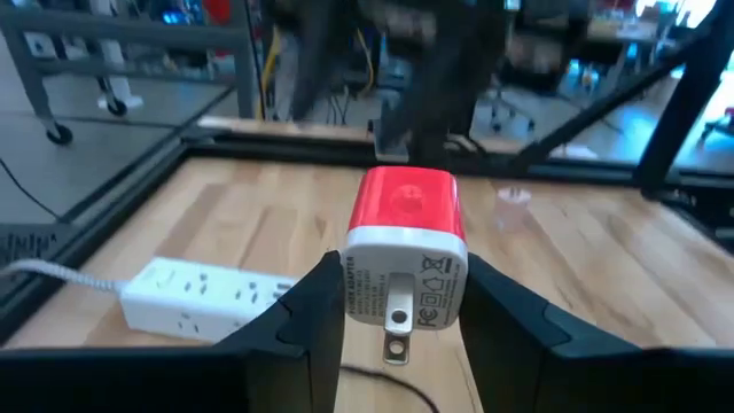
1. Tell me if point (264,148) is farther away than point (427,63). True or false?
True.
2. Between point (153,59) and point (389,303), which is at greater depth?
Point (153,59), it's more distant.
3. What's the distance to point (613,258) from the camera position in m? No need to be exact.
The camera is 0.42 metres from point (613,258).
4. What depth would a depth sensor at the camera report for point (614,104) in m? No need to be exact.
0.50 metres or so.
